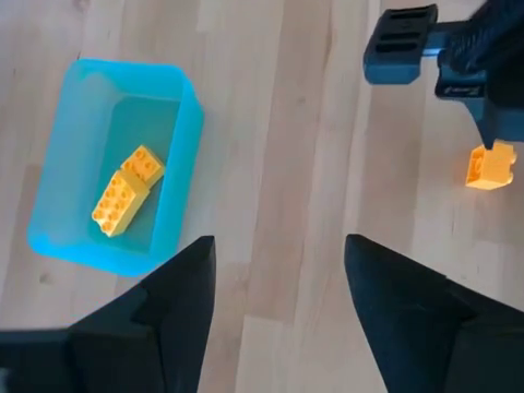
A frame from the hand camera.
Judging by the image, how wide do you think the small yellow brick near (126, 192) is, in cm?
Around 3.7 centimeters
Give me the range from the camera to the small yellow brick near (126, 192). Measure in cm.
Around 33.8 centimeters
